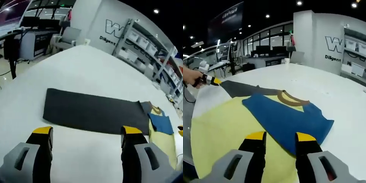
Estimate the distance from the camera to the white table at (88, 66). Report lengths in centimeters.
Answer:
36.1 cm
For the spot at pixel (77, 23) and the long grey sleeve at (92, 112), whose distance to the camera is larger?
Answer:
the spot at pixel (77, 23)
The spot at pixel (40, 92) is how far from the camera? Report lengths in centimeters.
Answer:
16.0 cm
